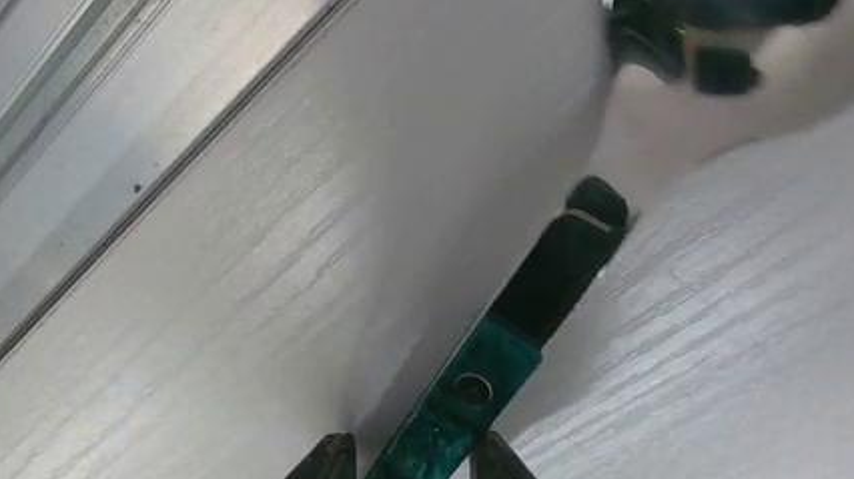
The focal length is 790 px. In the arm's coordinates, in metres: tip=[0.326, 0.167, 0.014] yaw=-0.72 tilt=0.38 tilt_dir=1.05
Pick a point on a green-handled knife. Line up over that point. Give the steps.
Green-handled knife: pixel (448, 431)
Going straight down, the gripper lands at: (412, 452)
Error right in the picture ≈ 0.007 m
Error up in the picture ≈ 0.012 m
Picture right, in the arm's axes = (cos(yaw), sin(yaw)) = (cos(-0.72), sin(-0.72)) = (0.752, -0.659)
Picture up, in the arm's axes = (-sin(yaw), cos(yaw)) = (0.659, 0.752)
Move = error right × picture right + error up × picture up = 0.007 × (0.752, -0.659) + 0.012 × (0.659, 0.752) = (0.013, 0.004) m
Target = tip + move = (0.326, 0.167) + (0.013, 0.004) = (0.339, 0.171) m
Length of the move = √(0.013² + 0.004²) = 0.014 m
Lined up already (within 0.02 m)? 0.014 < 0.02, so yes
